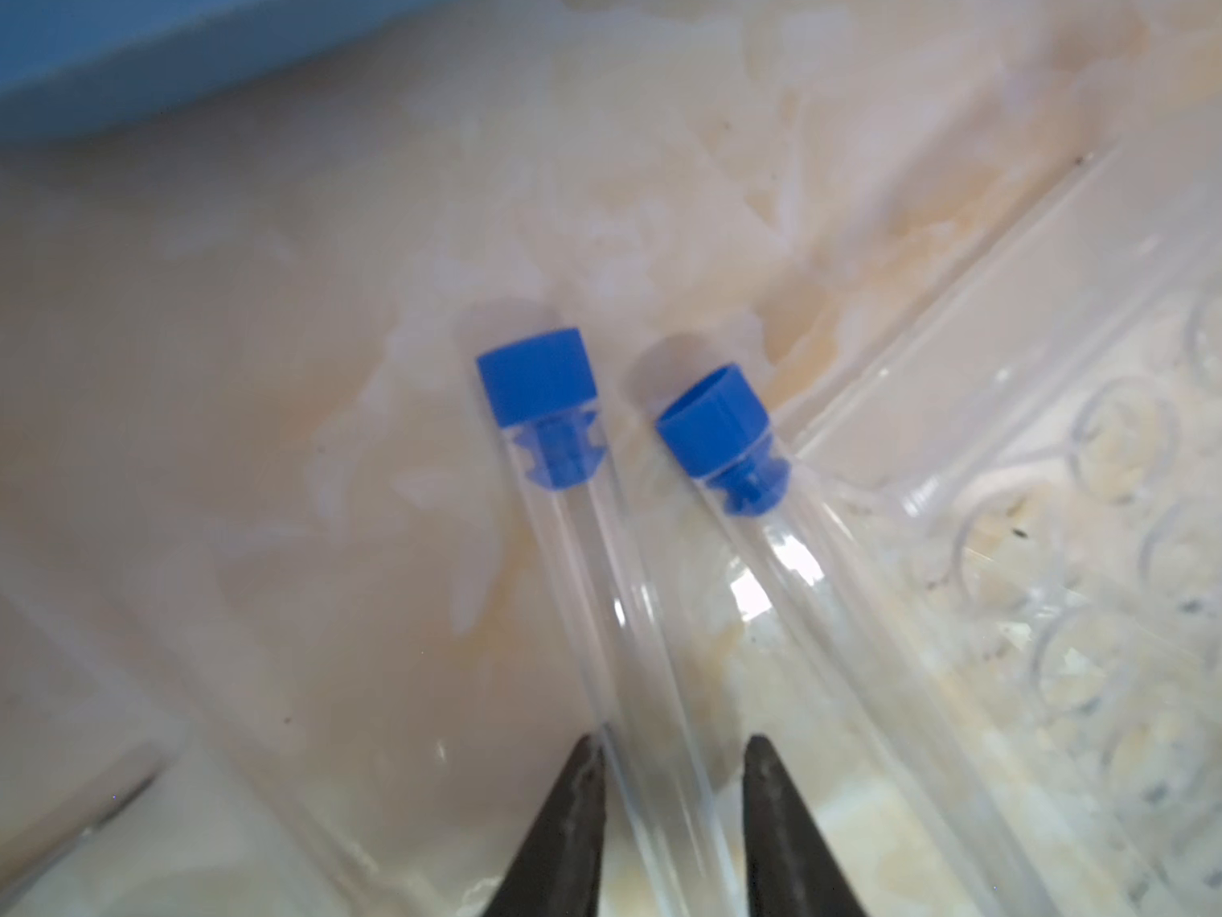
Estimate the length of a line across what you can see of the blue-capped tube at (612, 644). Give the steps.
Actual size ≈ 1.6 cm
Endpoints: (575, 656), (661, 629)
Apparent size = √((661 - 575)² + (656 - 629)²) = 90 px
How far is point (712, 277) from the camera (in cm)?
8.8
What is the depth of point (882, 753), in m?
0.106
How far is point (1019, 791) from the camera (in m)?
0.111
